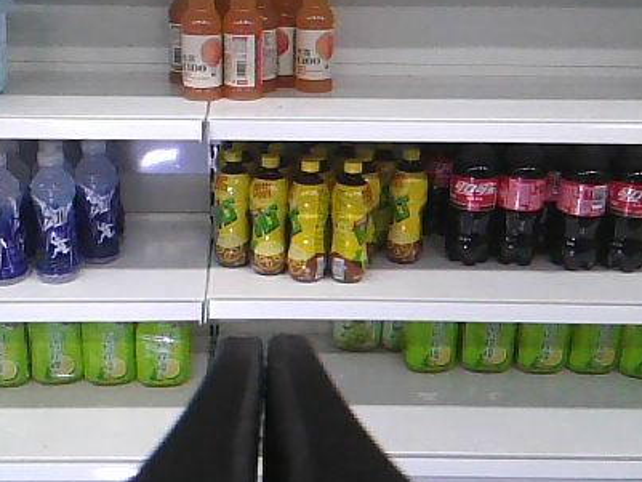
Say the depth of point (256,84). (in feet) Tell me briefly. 4.1 feet or so.
depth from camera for point (455,407)
(in feet) Tell me briefly. Maybe 4.2 feet.
Looking at this photo, what's the depth of point (444,373) (feet)? Tell me briefly. Depth: 4.4 feet.
Estimate the distance between the camera and point (541,257). (in feet) Tell me briefly. Approximately 4.1 feet.
Point (128,370) farther than point (521,444) by (feet)? Tell me briefly. About 0.8 feet further away.
what is distance of point (583,399) to the camera
(in feet) Tell me briefly. The camera is 4.3 feet from point (583,399).
Distance from point (521,444) to point (541,257) (feet)? Tell me briefly. The distance is about 0.9 feet.
